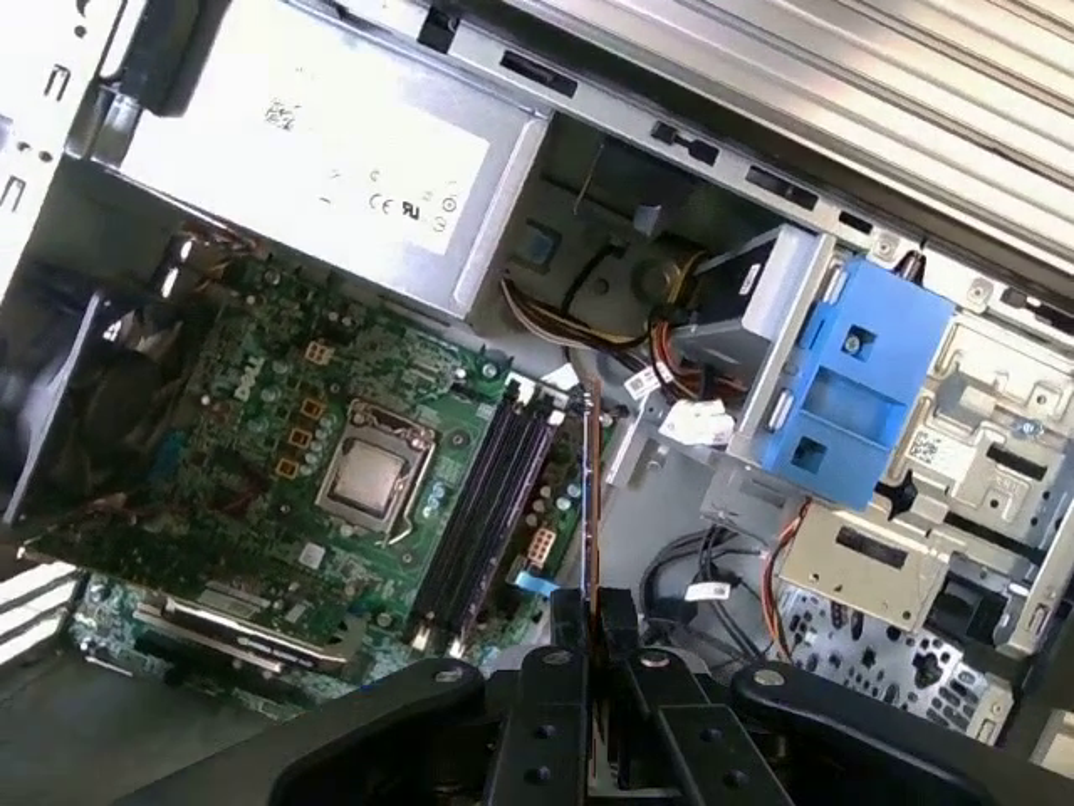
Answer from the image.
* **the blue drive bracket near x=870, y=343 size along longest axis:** 0.081 metres
